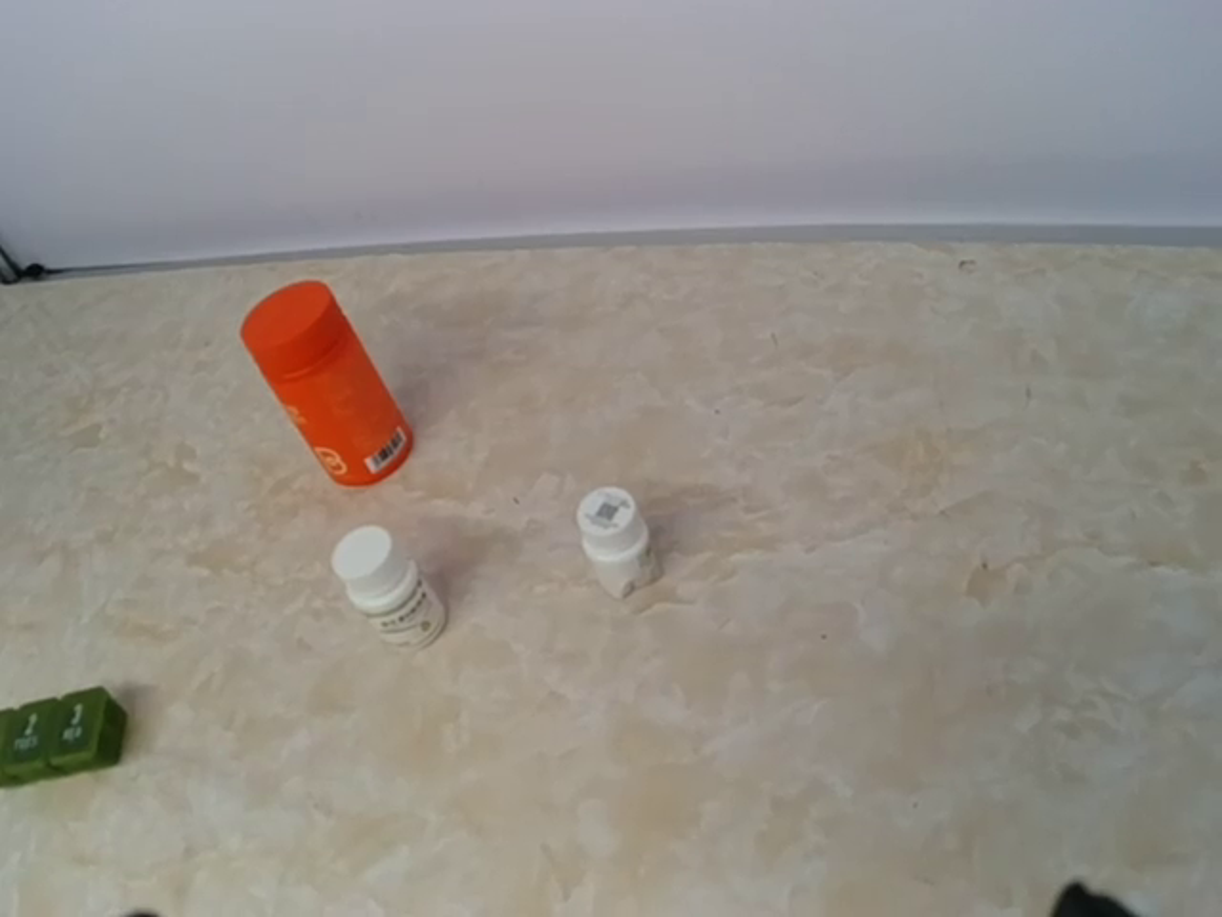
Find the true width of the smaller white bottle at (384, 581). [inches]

The smaller white bottle at (384, 581): about 1.2 in.

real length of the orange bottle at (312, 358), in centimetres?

I make the orange bottle at (312, 358) about 11.5 cm.

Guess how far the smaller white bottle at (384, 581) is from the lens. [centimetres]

Somewhere near 41.3 cm.

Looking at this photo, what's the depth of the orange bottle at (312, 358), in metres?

0.468 m, roughly.

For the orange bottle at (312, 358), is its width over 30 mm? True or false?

True.

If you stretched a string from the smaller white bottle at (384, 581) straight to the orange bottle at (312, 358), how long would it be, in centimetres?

Around 12.6 cm.

